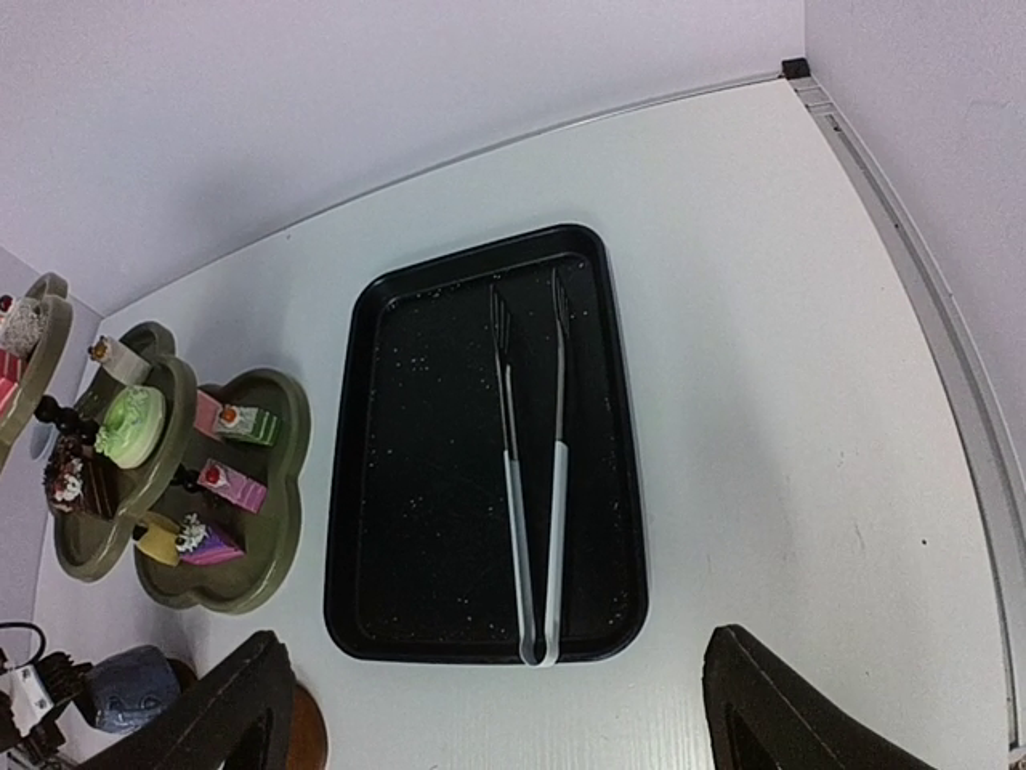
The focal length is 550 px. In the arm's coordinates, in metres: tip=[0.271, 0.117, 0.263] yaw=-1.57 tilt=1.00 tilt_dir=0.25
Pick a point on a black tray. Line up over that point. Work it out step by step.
Black tray: at (419, 584)
Spot straight below the gripper: (655, 651)
Offset right in the picture: about -0.170 m
Offset up in the picture: about 0.058 m
Picture right, in the arm's axes = (cos(yaw), sin(yaw)) = (cos(-1.57), sin(-1.57)) = (0.001, -1.000)
Picture up, in the arm's axes = (-sin(yaw), cos(yaw)) = (1.000, 0.001)
Move = offset right * picture right + offset up * picture up = -0.170 * (0.001, -1.000) + 0.058 * (1.000, 0.001) = (0.058, 0.170) m
Goal = tip + move = (0.271, 0.117) + (0.058, 0.170) = (0.329, 0.287) m
Length of the move = sqrt(0.058^2 + 0.170^2) = 0.180 m
Already lined up (within 0.02 m)? 0.180 >= 0.02, so no
